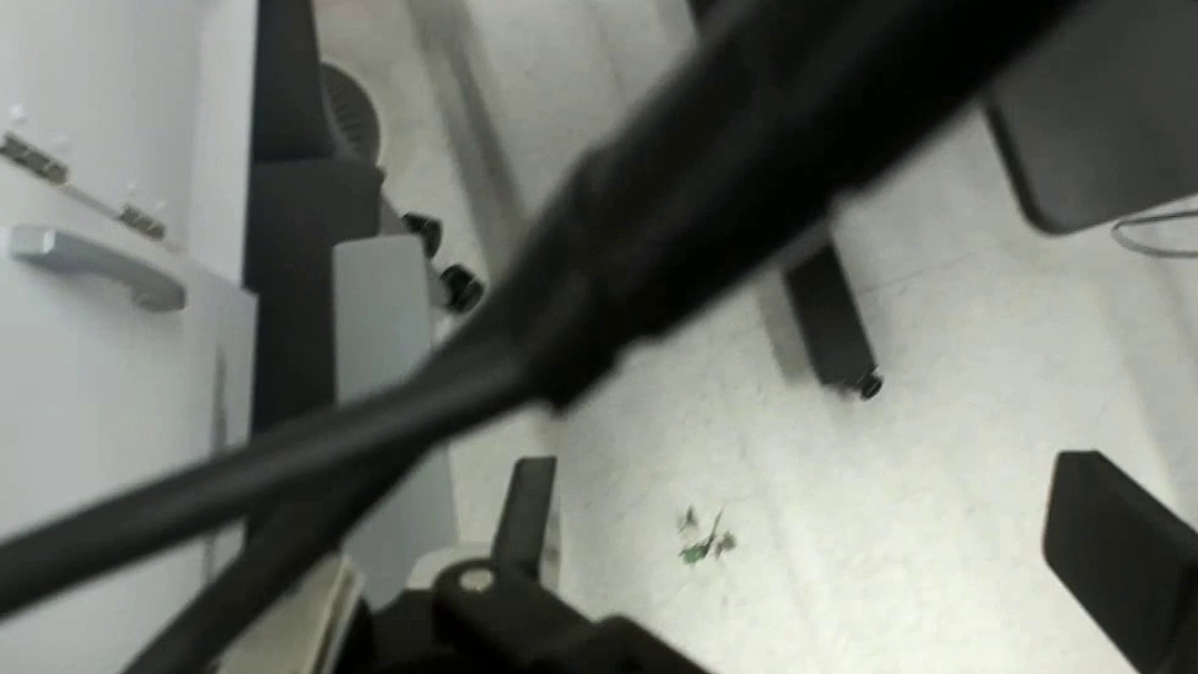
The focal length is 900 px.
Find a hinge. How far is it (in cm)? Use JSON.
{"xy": [16, 150], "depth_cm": 39.0}
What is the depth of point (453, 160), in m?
1.220
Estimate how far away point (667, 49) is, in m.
1.227
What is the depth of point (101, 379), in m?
0.451
